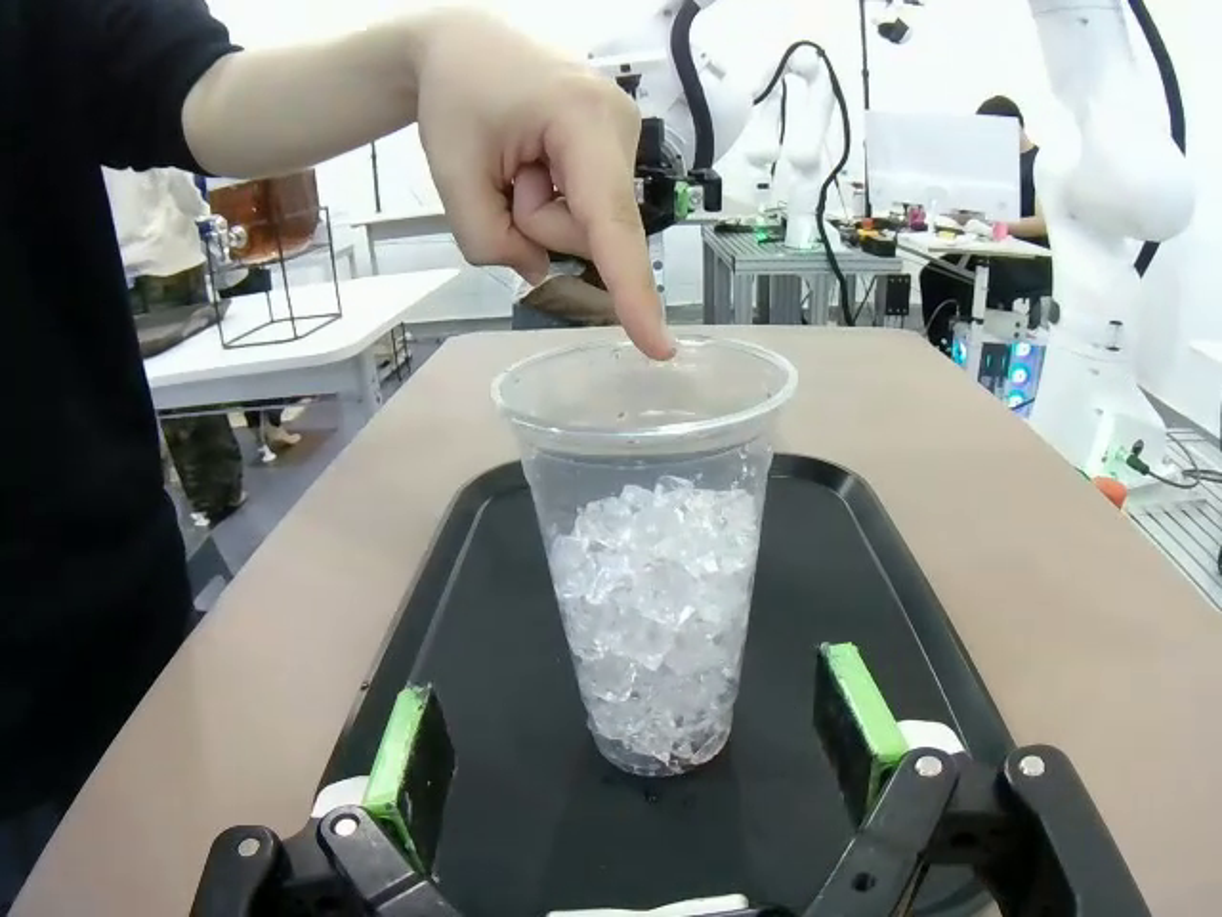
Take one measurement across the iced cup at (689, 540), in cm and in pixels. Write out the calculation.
Physical size ~ 13.2 cm
Edge pixels: (634, 349), (735, 698)
Size in the image = sqrt((735 - 634)**2 + (698 - 349)**2) = 363 px
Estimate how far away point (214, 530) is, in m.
2.143
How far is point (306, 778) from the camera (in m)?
0.253
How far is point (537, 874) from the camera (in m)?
0.216
